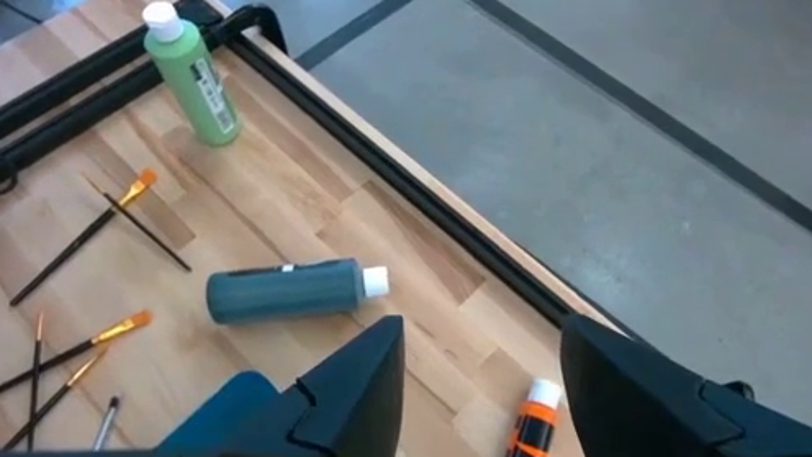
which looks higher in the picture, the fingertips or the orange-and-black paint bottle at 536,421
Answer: the fingertips
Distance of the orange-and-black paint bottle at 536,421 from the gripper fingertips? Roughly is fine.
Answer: 38 centimeters
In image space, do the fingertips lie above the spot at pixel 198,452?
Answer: yes
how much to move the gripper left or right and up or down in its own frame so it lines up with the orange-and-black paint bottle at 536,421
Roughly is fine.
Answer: right 7 centimeters / down 24 centimeters
